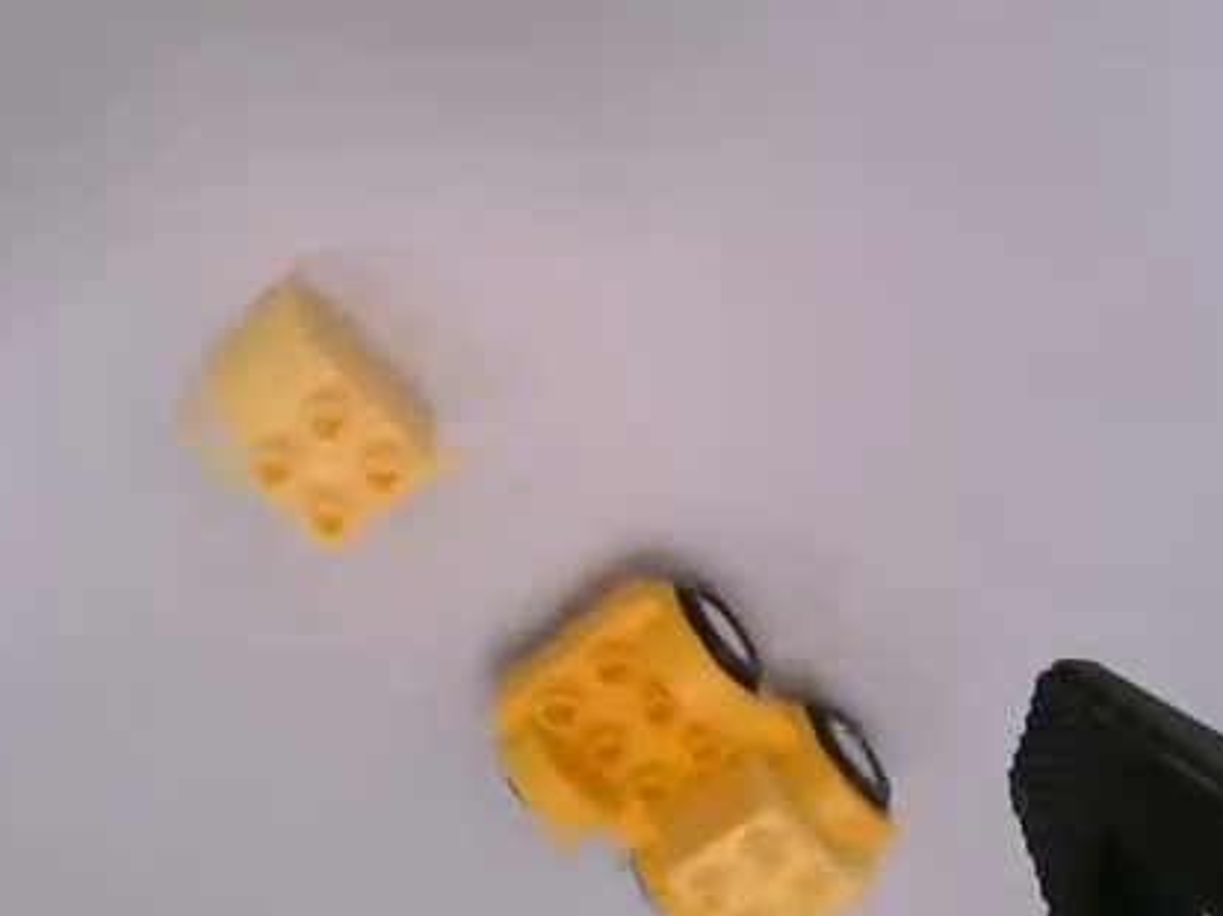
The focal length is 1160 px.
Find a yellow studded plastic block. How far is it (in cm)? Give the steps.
Pixel: (329, 429)
Endpoints: (230, 332), (395, 497)
Size in pixels = √((395 − 230)² + (497 − 332)²) = 233 px
Real size ≈ 4.9 cm
Depth = focal length × real size / size in pixels = 1160 × 4.9 / 233 = 24.4 cm
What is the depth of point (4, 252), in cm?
24.3
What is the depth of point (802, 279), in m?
0.243
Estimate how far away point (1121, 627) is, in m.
0.275
